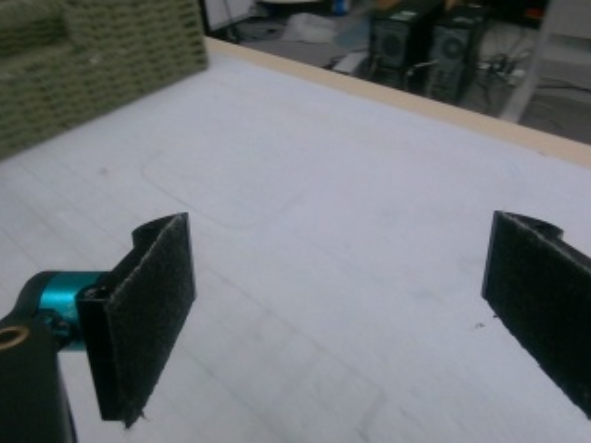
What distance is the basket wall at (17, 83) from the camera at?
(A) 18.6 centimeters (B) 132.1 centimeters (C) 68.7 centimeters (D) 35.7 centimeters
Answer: D
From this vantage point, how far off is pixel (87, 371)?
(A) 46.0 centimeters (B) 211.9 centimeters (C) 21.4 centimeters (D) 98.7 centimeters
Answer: C
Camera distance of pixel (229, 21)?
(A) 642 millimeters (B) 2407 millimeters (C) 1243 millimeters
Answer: B
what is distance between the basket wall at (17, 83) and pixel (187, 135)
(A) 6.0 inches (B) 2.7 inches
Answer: A
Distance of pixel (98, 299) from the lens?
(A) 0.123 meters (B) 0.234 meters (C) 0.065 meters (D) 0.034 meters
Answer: C
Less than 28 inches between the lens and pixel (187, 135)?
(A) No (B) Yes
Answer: B
